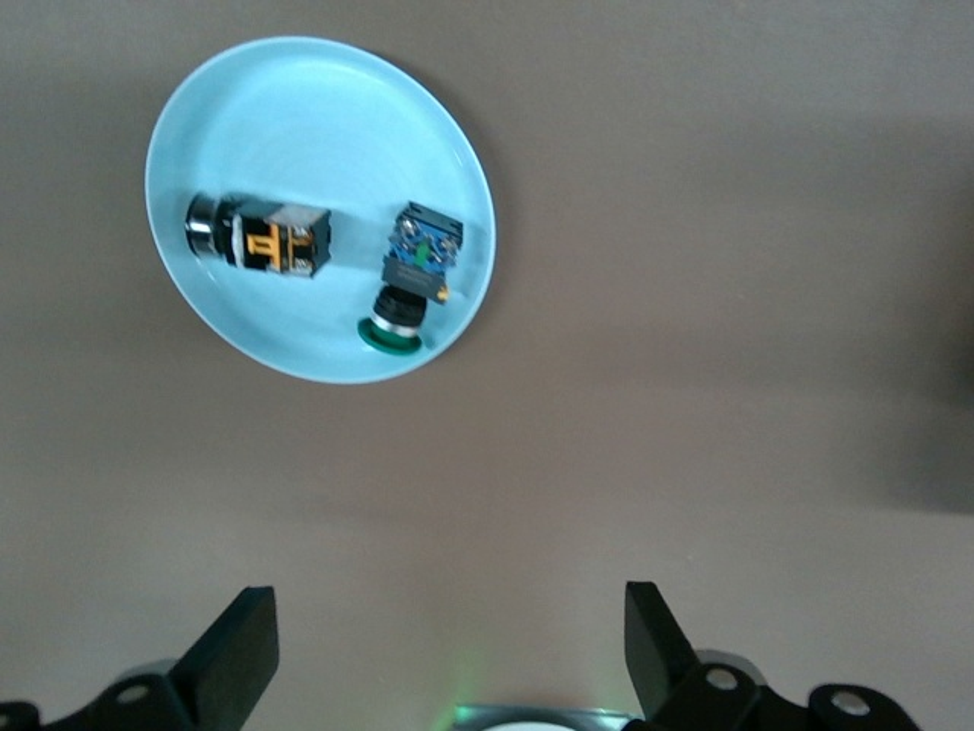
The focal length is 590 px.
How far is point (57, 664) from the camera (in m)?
0.545
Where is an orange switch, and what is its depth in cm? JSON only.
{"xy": [264, 241], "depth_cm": 29.8}
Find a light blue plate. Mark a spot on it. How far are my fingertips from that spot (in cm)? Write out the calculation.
Where the fingertips would meet: at (454, 595), depth: about 16.4 cm
Light blue plate: at (305, 137), depth: about 30.6 cm
Ahead = object depth - fingertip depth = 30.6 - 16.4 = 14.2 cm
Right of the fingertips: about -8.7 cm
Down from the fingertips: about -18.4 cm
Total distance = sqrt(ahead^2 + right^2 + down^2) = sqrt(14.2^2 + (-8.7)^2 + (-18.4)^2) = 24.8 cm
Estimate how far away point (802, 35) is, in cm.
27.8
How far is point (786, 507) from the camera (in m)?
0.425
